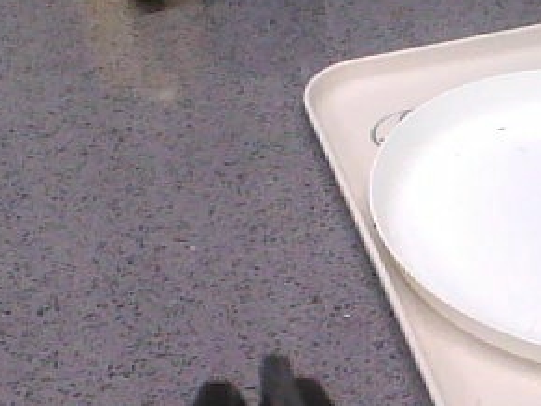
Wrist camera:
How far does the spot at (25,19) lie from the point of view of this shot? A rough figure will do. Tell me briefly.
It's roughly 58 cm from the lens.
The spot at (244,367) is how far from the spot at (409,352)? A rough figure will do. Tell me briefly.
Around 6 cm.
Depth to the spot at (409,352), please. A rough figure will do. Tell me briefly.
It's about 35 cm away.
